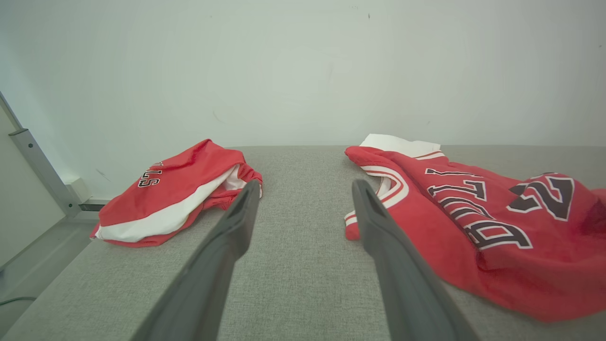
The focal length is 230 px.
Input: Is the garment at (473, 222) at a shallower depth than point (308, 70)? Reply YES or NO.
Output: YES
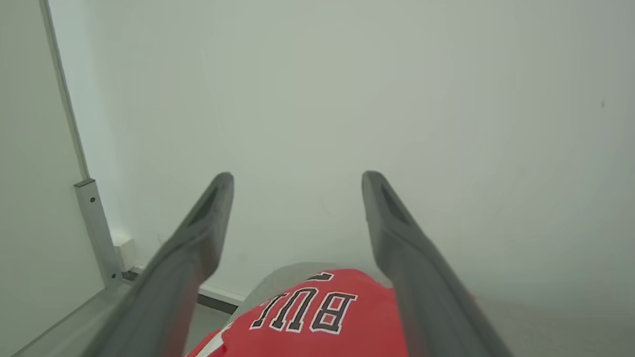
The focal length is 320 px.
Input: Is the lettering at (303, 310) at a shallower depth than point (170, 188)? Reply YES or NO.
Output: YES
